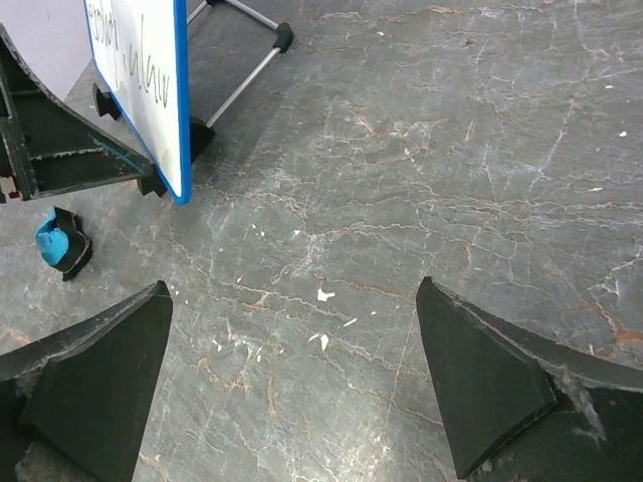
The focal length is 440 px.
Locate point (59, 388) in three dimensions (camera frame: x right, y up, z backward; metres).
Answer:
(-0.047, -0.027, -0.075)

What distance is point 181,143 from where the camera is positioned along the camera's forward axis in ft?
0.84

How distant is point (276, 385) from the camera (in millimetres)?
230

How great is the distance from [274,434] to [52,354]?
0.16 m

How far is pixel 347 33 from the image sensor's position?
12.02 inches

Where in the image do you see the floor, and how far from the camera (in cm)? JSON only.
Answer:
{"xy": [292, 291], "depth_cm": 24.7}

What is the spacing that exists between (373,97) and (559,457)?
235 mm

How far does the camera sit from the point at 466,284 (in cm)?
20.0

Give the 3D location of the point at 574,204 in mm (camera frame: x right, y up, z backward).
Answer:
(108, 16, -190)

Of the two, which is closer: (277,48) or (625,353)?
(625,353)

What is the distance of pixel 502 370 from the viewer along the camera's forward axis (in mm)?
89

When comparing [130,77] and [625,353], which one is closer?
[625,353]

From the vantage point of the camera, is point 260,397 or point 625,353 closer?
point 625,353

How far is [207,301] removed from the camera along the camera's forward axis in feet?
0.91

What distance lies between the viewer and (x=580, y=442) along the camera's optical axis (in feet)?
0.22

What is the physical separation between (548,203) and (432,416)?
0.11 m

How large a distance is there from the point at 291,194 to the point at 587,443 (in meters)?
0.23

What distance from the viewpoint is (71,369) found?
80 millimetres
